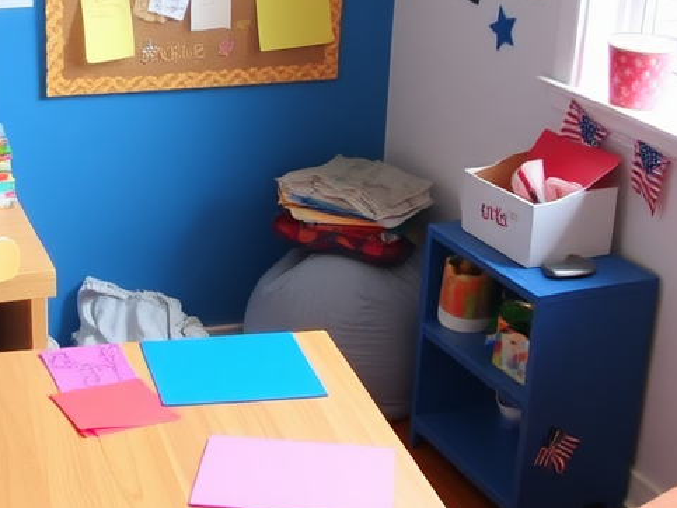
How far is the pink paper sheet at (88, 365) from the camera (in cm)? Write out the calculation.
Opposite edges: (49, 372), (126, 358)
Physical size ≈ 12.3 cm
Size in pixels = √((126 - 49)² + (372 - 358)²) = 78 px
Focal length ≈ 1520 px
Distance from the camera = focal length × physical size / size in pixels = 1520 × 12.3 / 78 = 239.7 cm
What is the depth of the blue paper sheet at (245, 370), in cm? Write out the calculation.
Opposite edges: (150, 375), (310, 363)
Physical size ≈ 25.0 cm
Size in pixels = √((310 - 150)² + (375 - 363)²) = 160 px
Distance from the camera = focal length × physical size / size in pixels = 1520 × 25.0 / 160 = 237.5 cm
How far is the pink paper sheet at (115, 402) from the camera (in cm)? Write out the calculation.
Opposite edges: (53, 395), (178, 419)
Physical size ≈ 18.9 cm
Size in pixels = √((178 - 53)² + (419 - 395)²) = 127 px
Distance from the camera = focal length × physical size / size in pixels = 1520 × 18.9 / 127 = 226.2 cm
